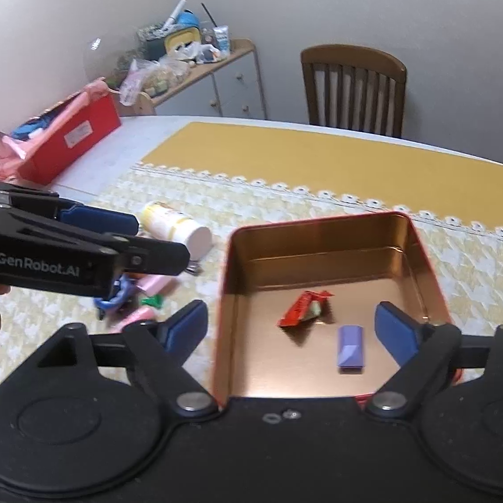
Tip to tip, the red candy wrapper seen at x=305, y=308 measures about 1.8 in.
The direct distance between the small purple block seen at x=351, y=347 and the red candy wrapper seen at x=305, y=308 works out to 2.1 in.
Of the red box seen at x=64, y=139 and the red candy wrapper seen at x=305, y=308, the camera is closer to the red candy wrapper.
